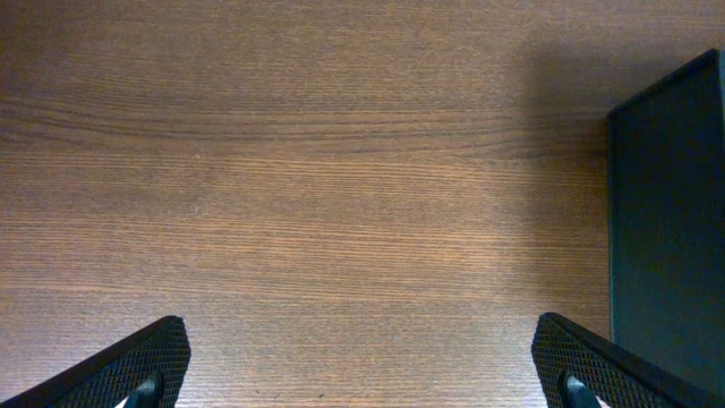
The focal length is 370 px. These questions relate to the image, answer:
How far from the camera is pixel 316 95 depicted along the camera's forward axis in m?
0.267

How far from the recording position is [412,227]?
25.2cm

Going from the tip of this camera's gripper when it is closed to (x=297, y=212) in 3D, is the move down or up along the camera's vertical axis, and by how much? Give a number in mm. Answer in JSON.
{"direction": "up", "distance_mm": 29}

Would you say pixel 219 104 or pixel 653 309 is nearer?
pixel 653 309

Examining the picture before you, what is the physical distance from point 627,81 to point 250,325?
323 millimetres

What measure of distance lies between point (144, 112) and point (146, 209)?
2.78 inches

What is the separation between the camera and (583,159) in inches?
10.32

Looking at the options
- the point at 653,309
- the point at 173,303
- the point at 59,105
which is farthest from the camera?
the point at 59,105

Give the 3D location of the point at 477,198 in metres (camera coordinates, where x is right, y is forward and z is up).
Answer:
(0.079, 0.256, 0.004)

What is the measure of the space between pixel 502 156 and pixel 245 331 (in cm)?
21.3

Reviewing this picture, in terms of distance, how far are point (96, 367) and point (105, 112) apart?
258mm

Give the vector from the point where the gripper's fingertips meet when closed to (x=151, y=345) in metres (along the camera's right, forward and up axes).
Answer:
(-0.045, -0.016, 0.003)

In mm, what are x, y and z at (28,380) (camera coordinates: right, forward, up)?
(-214, 233, -112)

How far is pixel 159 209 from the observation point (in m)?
0.252

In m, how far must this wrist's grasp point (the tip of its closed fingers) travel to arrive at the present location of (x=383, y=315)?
0.153

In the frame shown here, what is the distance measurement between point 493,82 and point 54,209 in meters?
0.323

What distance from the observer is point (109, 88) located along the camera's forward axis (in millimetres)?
265

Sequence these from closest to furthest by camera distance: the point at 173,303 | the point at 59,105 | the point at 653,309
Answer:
the point at 653,309 < the point at 173,303 < the point at 59,105

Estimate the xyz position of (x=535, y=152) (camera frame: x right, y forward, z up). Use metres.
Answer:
(0.123, 0.262, 0.038)

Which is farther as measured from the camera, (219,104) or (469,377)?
(219,104)

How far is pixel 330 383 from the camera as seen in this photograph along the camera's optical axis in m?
0.236

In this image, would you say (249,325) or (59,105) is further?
(59,105)

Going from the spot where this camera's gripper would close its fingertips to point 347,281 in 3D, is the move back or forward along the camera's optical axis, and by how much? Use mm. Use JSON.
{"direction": "forward", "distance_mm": 151}

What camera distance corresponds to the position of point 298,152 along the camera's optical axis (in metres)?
0.259

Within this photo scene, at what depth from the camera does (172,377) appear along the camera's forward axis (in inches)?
3.48

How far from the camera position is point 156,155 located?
0.258m

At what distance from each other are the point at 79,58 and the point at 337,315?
10.45 inches
